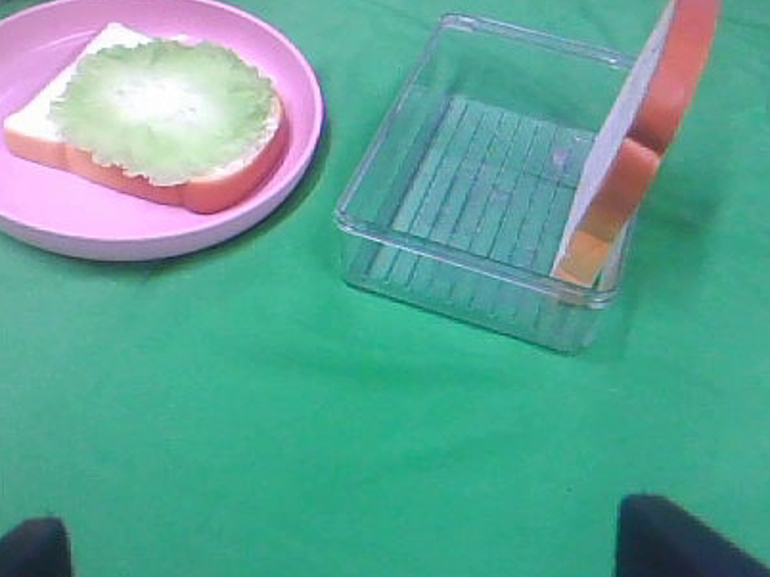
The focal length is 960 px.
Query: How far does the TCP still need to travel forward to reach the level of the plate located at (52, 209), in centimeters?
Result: Roughly 37.9 cm ahead of the tips.
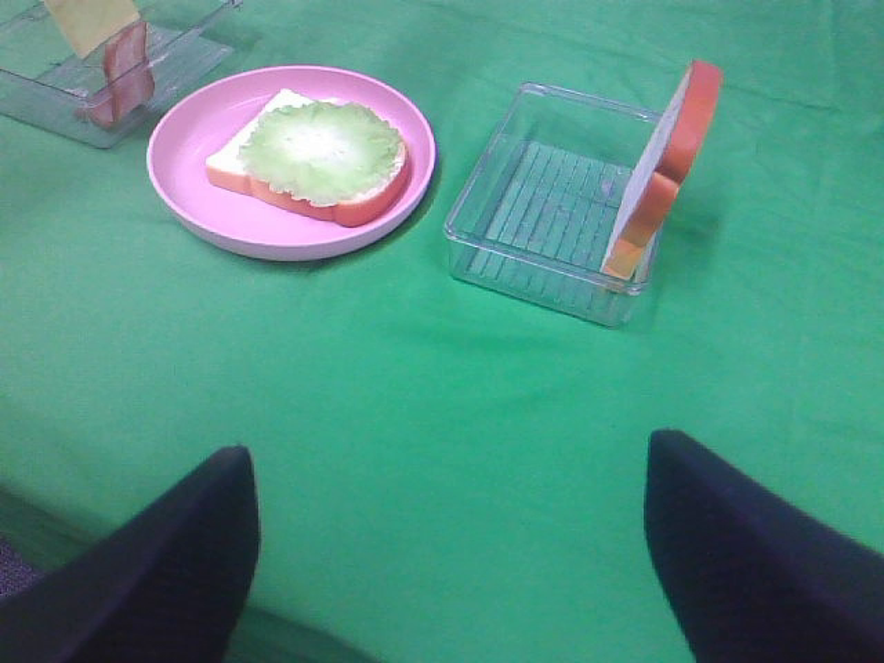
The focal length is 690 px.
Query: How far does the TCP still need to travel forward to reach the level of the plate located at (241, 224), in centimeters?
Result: Roughly 37.8 cm ahead of the tips.
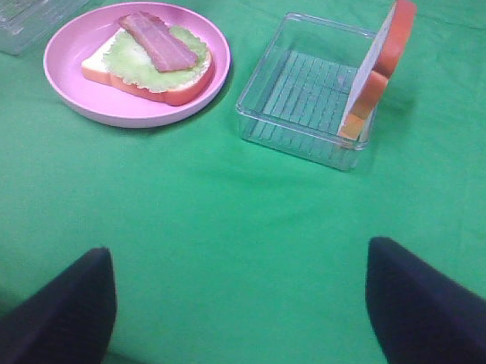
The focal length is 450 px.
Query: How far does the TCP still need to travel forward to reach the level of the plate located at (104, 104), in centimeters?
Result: Roughly 37.9 cm ahead of the tips.
